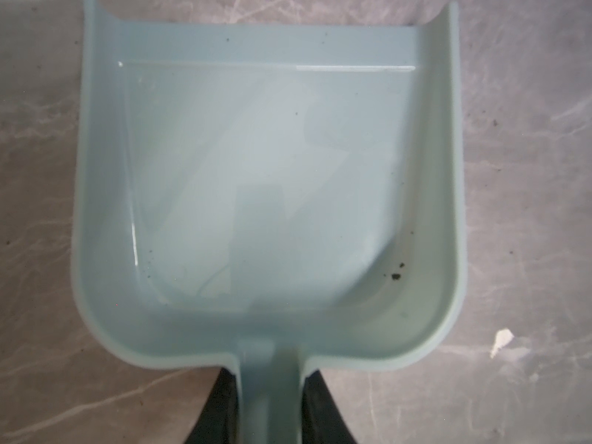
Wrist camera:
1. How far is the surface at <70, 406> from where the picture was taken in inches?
3.7 in
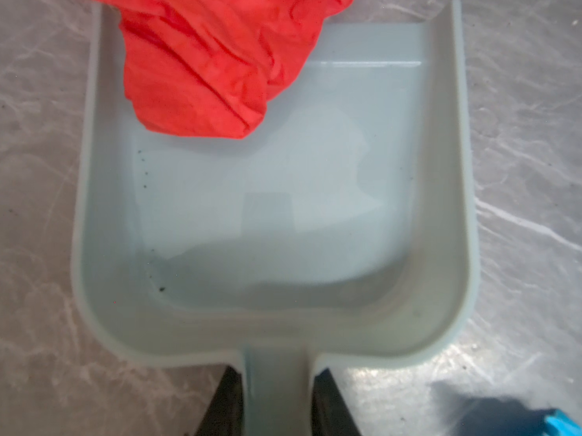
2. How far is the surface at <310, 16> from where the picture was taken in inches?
3.2 in
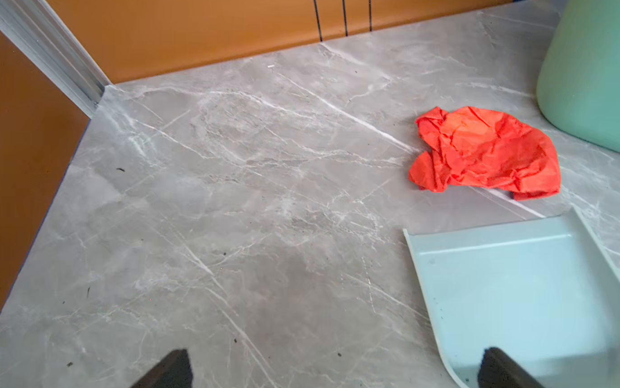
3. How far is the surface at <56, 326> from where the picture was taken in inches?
10.4 in
